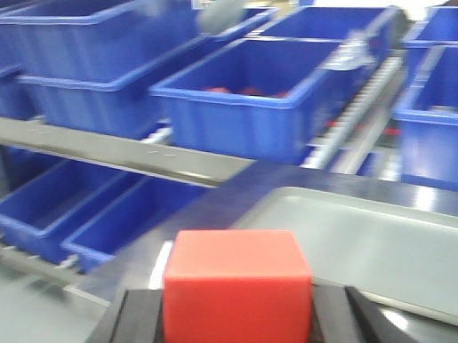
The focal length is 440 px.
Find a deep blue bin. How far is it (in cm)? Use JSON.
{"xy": [267, 128], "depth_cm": 91.9}
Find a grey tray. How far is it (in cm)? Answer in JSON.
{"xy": [435, 266], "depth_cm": 56.6}
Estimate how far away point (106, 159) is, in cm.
121.6
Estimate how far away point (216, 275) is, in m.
0.10
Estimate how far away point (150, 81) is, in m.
1.20
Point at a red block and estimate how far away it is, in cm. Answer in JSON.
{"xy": [237, 291], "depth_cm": 10.1}
